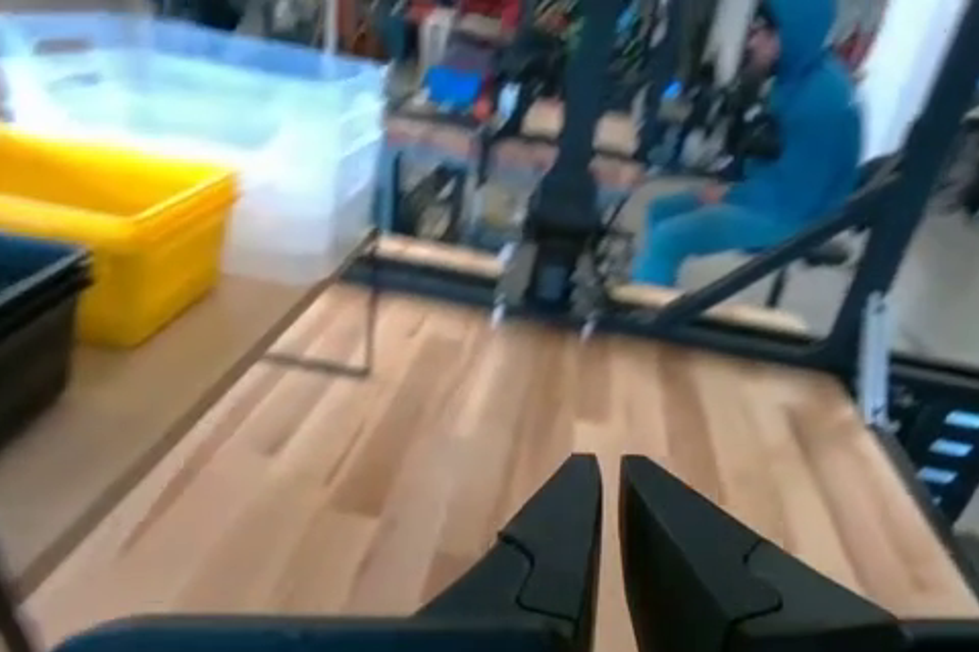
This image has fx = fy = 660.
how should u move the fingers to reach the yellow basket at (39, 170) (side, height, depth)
Left 312 mm, then up 37 mm, then forward 298 mm.
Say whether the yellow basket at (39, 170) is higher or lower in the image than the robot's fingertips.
Higher.
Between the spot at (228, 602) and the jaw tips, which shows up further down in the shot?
The spot at (228, 602).
